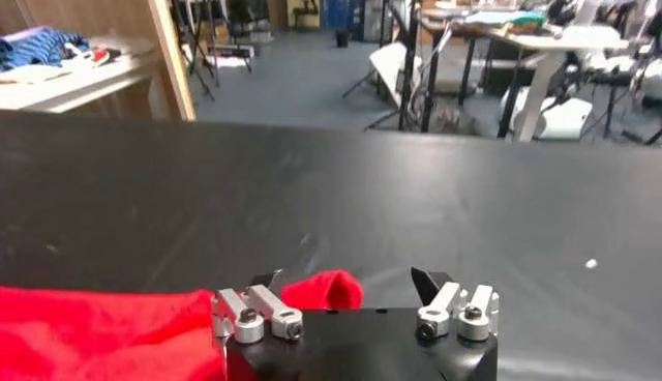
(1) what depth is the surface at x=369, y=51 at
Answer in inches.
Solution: 198.5 in
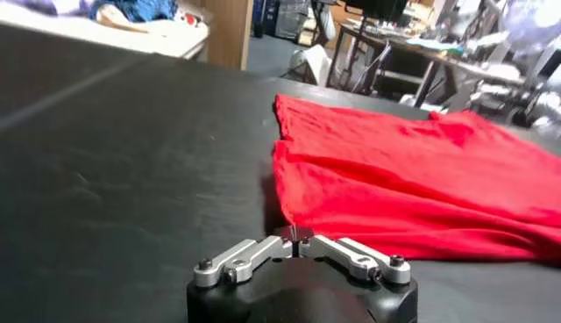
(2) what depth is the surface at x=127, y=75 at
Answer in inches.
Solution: 17.0 in
